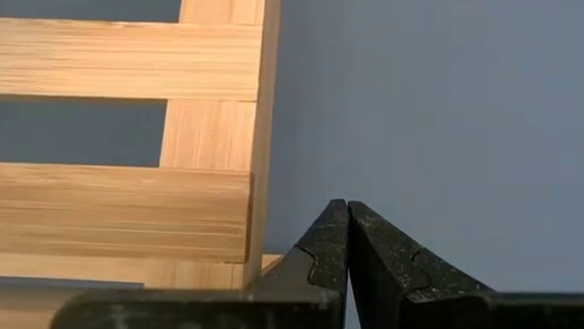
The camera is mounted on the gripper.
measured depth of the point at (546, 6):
24.6 centimetres.
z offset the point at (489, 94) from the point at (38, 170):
16.8 centimetres.
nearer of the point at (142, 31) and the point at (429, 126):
The point at (142, 31).
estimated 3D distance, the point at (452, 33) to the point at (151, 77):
23.6 centimetres.
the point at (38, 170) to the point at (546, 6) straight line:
30.9 centimetres.
